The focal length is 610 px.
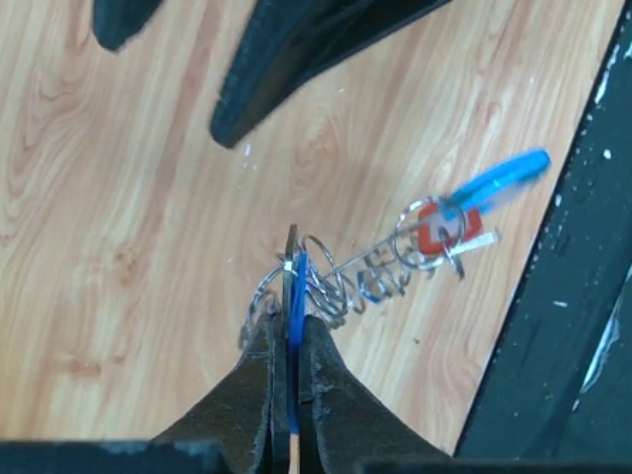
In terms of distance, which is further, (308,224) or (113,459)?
(308,224)

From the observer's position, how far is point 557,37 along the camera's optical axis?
420mm

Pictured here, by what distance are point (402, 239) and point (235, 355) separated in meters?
0.149

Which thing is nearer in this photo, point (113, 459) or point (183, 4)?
point (113, 459)

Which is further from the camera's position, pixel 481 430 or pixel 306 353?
pixel 481 430

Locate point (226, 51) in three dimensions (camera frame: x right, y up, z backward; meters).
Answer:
(-0.064, 0.132, -0.440)

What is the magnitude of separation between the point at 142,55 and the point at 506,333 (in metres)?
0.329

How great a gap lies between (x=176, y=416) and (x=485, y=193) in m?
0.280

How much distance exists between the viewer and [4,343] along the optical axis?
46.6cm

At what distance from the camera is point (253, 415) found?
86 millimetres

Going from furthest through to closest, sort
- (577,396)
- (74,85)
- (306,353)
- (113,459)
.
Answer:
(74,85)
(577,396)
(306,353)
(113,459)

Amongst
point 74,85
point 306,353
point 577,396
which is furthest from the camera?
point 74,85

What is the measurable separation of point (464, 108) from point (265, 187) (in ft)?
0.491

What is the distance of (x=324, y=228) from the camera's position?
1.443 feet

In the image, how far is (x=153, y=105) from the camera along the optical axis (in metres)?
0.447

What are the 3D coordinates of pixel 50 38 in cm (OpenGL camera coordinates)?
(-19.8, 14.7, -45.1)

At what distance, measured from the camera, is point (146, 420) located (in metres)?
0.459

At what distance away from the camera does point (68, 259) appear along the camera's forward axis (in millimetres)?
458

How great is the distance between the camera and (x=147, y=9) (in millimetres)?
163

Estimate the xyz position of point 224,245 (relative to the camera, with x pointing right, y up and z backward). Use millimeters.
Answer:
(-68, -6, -447)

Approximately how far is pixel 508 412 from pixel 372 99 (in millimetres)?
240

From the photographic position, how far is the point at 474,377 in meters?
0.435

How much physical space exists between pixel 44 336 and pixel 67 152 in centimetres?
14.2
